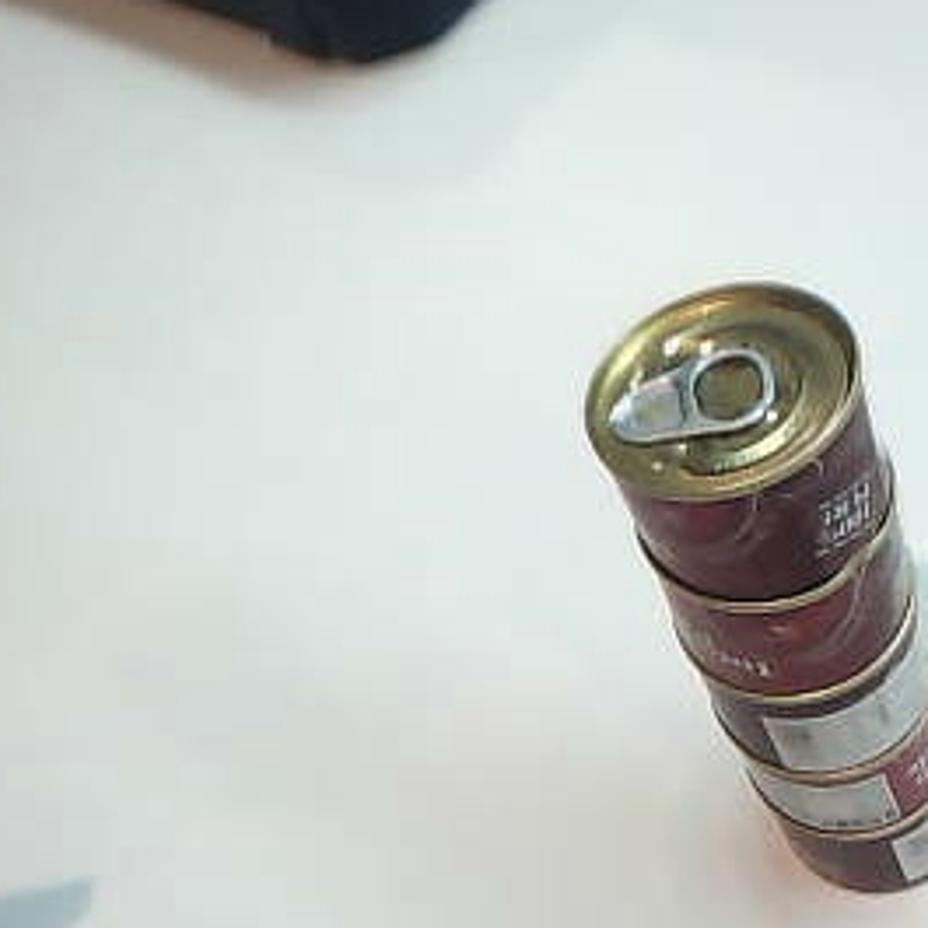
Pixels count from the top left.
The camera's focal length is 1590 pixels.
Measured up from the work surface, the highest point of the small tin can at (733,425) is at 178 mm.
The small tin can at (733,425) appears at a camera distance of 304 mm.
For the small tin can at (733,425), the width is 49 mm.
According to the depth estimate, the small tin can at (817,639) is 329 mm from the camera.
